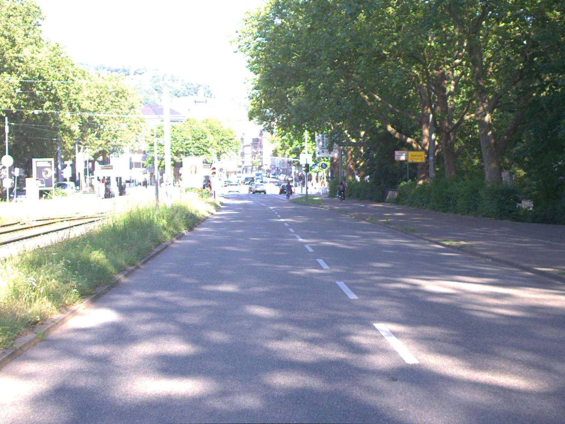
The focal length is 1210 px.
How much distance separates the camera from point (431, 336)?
12335 millimetres

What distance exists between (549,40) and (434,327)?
1363 inches

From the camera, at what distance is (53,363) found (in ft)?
34.0

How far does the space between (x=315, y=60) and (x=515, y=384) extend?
1956 inches

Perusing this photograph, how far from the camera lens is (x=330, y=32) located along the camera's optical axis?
53140mm

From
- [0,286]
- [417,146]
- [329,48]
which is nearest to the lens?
[0,286]

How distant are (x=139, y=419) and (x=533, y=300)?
9332 mm

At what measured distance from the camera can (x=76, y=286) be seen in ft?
48.3

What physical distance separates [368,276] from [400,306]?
4.50 meters

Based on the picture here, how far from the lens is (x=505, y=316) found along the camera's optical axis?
554 inches

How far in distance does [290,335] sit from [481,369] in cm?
269

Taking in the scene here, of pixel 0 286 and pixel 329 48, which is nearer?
pixel 0 286

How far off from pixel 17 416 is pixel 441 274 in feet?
44.0

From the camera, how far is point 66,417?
7.92m

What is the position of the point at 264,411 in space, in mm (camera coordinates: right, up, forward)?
(-123, -1339, 8192)

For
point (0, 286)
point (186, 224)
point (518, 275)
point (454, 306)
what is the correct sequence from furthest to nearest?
1. point (186, 224)
2. point (518, 275)
3. point (454, 306)
4. point (0, 286)

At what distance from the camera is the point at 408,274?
20.5 metres

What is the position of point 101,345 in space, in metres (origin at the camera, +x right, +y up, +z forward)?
(-1.71, -1.25, 11.38)

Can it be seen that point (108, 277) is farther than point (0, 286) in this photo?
Yes

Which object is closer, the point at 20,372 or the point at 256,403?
the point at 256,403

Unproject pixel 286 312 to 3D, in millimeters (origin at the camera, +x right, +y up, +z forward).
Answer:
(46, -1187, 14429)

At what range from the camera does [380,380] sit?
9.59 metres

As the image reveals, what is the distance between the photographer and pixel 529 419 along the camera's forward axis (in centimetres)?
795
